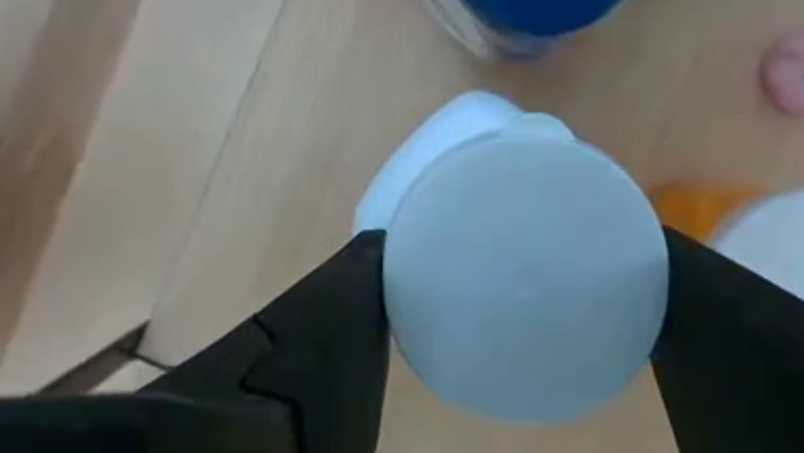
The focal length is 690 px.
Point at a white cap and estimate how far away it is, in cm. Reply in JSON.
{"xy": [522, 243], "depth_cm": 9.4}
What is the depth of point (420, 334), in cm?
9.4
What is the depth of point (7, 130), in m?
0.229
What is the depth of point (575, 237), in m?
0.094
